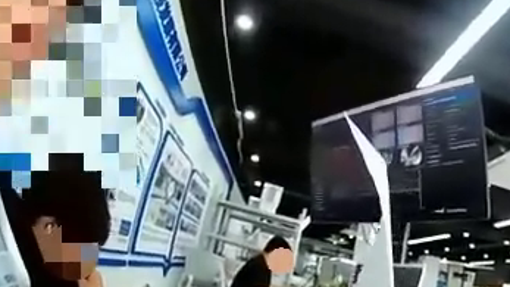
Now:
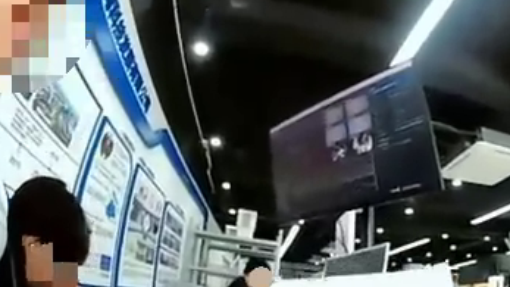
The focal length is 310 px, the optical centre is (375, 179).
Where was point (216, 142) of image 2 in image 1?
[250, 115]
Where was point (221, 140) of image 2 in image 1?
[255, 113]
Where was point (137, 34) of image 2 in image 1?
[179, 2]
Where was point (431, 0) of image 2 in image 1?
[488, 3]
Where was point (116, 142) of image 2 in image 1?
[148, 108]
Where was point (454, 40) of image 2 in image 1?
[504, 44]
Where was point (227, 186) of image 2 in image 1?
[255, 158]
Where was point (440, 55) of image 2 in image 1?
[489, 57]
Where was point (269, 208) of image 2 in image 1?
[299, 186]
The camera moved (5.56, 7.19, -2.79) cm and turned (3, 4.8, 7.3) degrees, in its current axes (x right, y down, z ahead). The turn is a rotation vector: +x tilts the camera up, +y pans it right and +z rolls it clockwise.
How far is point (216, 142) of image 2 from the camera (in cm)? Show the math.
In image 1: (250, 115)
Lens distortion: too large to triangulate
Depth ≈ 363.1 cm
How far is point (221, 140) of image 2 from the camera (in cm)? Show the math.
In image 1: (255, 113)
Lens distortion: too large to triangulate
Depth ≈ 368.1 cm
